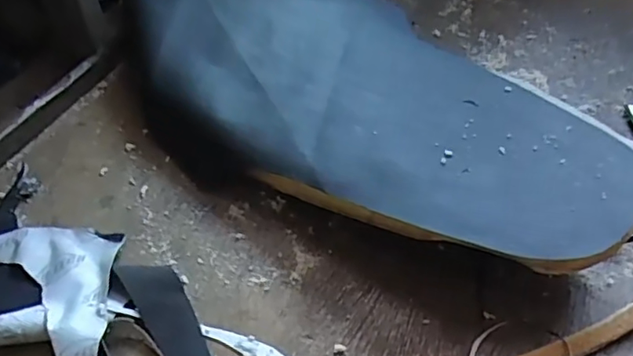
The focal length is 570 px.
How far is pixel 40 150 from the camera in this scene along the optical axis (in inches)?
27.26

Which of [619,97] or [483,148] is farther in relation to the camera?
[619,97]

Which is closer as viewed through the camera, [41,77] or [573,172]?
[573,172]

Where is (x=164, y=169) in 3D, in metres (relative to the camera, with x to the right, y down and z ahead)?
(-0.182, -0.010, 0.686)

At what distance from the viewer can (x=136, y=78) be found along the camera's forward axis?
754mm

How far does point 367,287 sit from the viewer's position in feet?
1.926

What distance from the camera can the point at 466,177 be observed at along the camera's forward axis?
567 mm

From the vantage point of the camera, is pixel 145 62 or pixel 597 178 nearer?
pixel 597 178

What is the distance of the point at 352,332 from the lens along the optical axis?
1.808 ft

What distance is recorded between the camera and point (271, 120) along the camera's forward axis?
65.3 centimetres

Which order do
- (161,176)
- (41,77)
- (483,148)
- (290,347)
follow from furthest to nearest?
(41,77)
(161,176)
(483,148)
(290,347)

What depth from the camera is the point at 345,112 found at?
0.656 meters

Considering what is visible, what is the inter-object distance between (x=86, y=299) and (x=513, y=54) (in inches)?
26.37

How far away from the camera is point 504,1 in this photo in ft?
3.093

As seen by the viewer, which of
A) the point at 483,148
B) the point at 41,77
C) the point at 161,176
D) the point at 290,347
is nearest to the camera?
the point at 290,347

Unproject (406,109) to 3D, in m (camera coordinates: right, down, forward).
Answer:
(0.102, -0.078, 0.647)

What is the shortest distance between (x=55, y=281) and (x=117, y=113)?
25.6cm

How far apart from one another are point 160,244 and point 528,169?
1.288ft

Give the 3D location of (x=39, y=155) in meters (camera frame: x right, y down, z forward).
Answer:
(-0.332, -0.026, 0.689)

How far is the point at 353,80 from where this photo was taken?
2.314ft

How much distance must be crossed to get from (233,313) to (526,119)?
37.4 centimetres

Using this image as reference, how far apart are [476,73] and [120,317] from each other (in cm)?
48.7

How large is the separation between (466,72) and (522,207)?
0.227 metres
